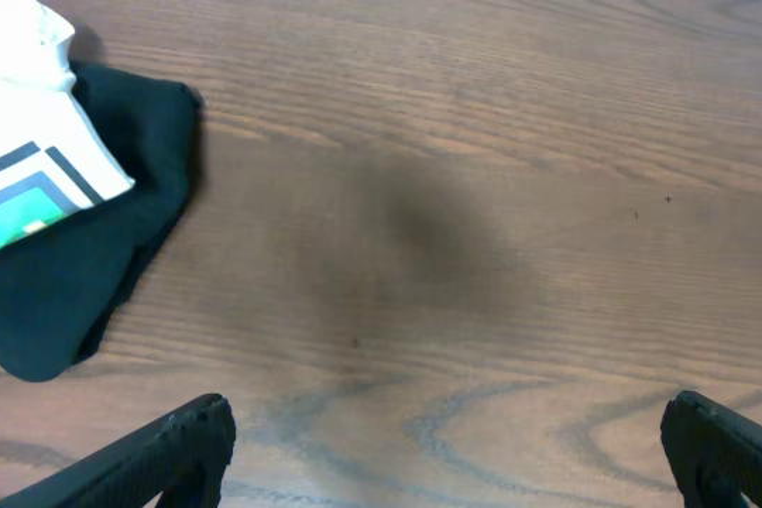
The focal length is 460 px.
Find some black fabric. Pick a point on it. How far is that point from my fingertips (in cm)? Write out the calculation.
Where the fingertips would meet: at (446, 416), depth ≈ 9.5 cm
Black fabric: at (69, 270), depth ≈ 27.0 cm
Ahead = object depth - fingertip depth = 27.0 - 9.5 = 17.5 cm
Right of the fingertips ≈ -22.7 cm
Down from the fingertips ≈ -2.4 cm
Total distance = √(ahead² + right² + down²) = √(17.5² + (-22.7)² + (-2.4)²) = 28.8 cm
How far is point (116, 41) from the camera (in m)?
0.380
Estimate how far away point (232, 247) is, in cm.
33.1
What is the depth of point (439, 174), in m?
0.381
